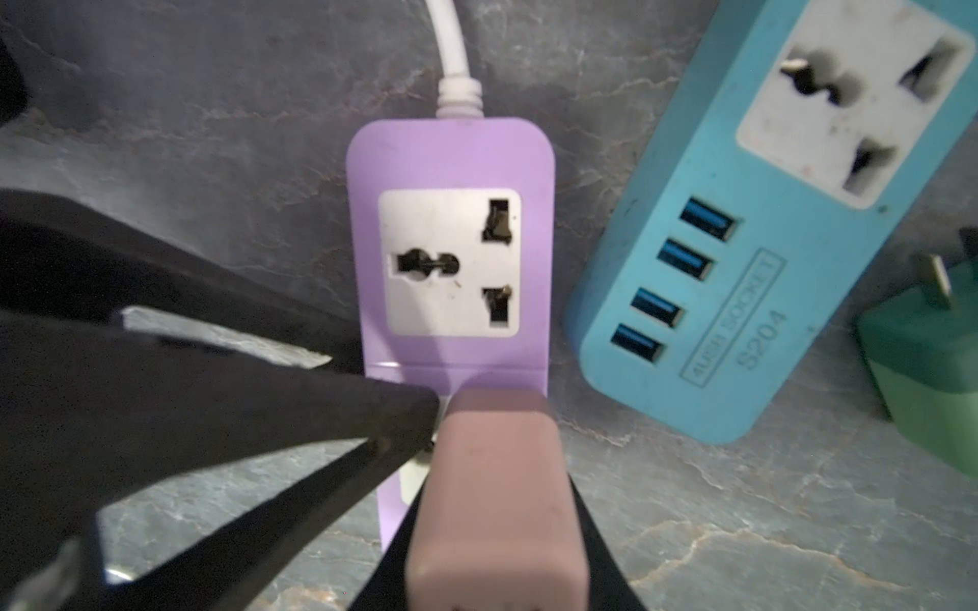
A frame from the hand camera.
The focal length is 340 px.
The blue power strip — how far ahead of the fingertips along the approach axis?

1.1cm more.

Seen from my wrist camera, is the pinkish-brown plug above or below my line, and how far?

Just 3.3cm up.

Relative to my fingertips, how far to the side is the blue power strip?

5.8cm to the right to line up with the blue power strip.

